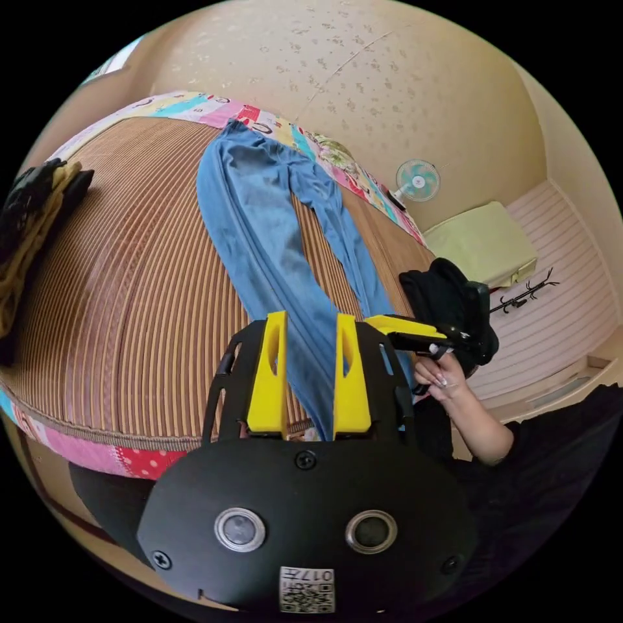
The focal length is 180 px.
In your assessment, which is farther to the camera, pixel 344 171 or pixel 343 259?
pixel 344 171

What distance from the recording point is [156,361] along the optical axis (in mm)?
131

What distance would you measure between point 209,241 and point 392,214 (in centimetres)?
105.2

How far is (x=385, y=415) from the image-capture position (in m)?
0.064

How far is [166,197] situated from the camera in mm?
190

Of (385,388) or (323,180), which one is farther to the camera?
(323,180)

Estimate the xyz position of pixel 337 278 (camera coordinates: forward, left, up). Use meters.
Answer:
(0.338, -0.044, 0.074)

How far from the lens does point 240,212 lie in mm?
248

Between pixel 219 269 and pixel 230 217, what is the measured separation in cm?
9.3

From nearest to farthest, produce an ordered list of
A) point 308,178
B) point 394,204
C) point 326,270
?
point 326,270
point 308,178
point 394,204

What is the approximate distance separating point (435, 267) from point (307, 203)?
43.3cm

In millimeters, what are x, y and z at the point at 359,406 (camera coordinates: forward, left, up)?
(68, -19, -36)

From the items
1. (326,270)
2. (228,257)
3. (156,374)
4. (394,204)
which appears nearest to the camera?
(156,374)

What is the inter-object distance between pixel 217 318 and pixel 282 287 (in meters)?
0.095

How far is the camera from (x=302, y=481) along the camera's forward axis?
0.040 metres

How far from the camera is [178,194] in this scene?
0.205 metres

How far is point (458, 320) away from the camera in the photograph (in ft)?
1.341

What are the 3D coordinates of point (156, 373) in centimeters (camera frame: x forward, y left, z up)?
(12.6, 14.4, -5.1)

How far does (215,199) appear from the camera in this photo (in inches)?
9.08

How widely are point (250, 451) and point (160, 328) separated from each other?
0.167m

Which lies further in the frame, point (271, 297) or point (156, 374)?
point (271, 297)

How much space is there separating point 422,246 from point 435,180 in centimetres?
58.5

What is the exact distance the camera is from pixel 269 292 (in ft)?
0.745
